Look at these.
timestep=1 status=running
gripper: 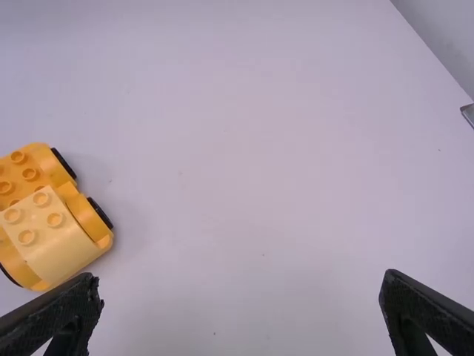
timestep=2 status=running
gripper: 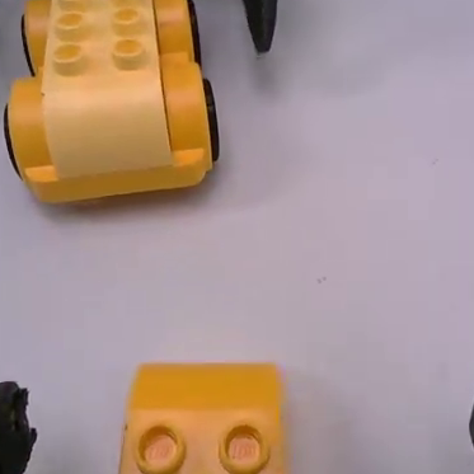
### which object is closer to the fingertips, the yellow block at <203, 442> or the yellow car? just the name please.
The yellow block

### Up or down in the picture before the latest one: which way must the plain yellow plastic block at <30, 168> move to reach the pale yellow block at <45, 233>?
Down

